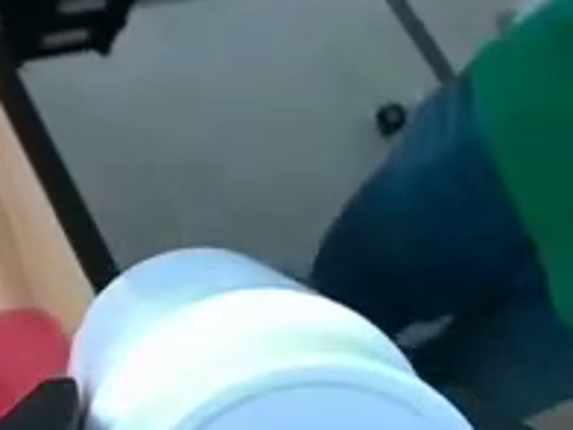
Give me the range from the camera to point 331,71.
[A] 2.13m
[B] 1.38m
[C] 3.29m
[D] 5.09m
[A]
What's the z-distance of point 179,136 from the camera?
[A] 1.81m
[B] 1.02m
[A]
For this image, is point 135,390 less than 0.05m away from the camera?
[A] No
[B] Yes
[A]
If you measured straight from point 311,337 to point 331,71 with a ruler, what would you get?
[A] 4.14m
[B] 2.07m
[B]
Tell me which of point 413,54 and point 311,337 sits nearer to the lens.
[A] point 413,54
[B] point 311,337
[B]
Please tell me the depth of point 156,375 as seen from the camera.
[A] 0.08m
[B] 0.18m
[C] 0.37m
[A]
